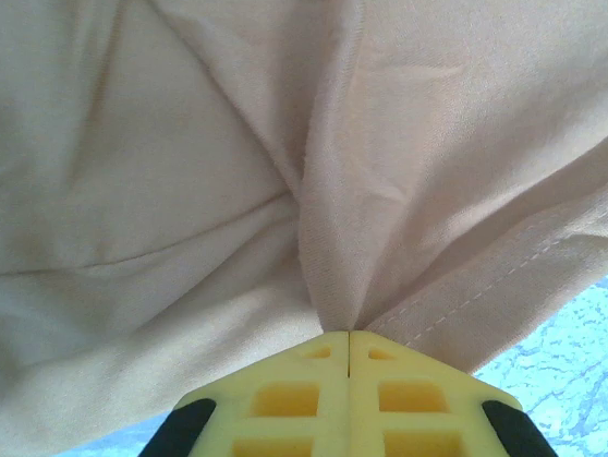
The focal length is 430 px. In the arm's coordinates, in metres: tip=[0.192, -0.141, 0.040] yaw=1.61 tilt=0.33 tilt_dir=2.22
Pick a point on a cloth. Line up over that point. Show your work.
Cloth: at (263, 141)
Going straight down, the gripper lands at: (336, 330)
Gap right in the image ≈ -0.014 m
Gap up in the image ≈ 0.045 m
Image right, in the arm's axes = (cos(yaw), sin(yaw)) = (cos(1.61), sin(1.61)) = (-0.039, 0.999)
Image up, in the arm's axes = (-sin(yaw), cos(yaw)) = (-0.999, -0.039)
Move = gap right × image right + gap up × image up = -0.014 × (-0.039, 0.999) + 0.045 × (-0.999, -0.039) = (-0.044, -0.016) m
Target = tip + move = (0.192, -0.141) + (-0.044, -0.016) = (0.148, -0.157) m
Length of the move = √((-0.044)² + (-0.016)²) = 0.047 m
Lined up to begin with (within 0.02 m)? 0.047 ≥ 0.02, so no
